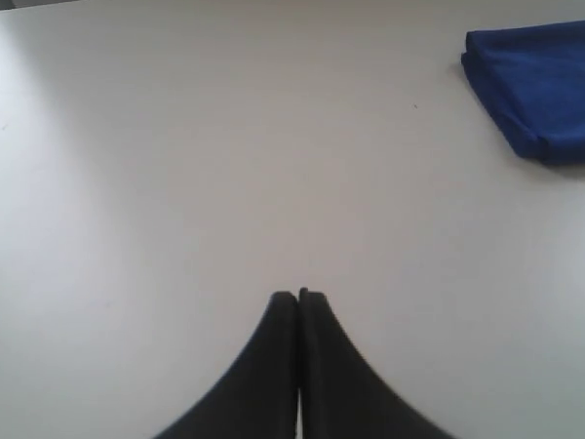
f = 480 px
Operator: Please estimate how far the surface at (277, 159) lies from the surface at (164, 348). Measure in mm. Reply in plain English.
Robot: The surface at (277, 159) and the surface at (164, 348) are 165 millimetres apart.
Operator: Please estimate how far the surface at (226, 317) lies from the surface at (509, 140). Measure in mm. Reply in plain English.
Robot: The surface at (226, 317) and the surface at (509, 140) are 241 millimetres apart.
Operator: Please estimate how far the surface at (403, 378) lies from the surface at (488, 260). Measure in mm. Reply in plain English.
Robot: The surface at (403, 378) and the surface at (488, 260) are 91 millimetres apart.
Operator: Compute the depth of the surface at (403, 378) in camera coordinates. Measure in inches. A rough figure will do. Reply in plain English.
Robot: Seen from the camera, the surface at (403, 378) lies at a depth of 9 inches.
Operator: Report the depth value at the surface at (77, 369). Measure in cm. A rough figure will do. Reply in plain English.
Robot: From where the picture was taken, the surface at (77, 369) is about 25 centimetres away.
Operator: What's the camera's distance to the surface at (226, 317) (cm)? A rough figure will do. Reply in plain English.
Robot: The camera is separated from the surface at (226, 317) by 26 centimetres.
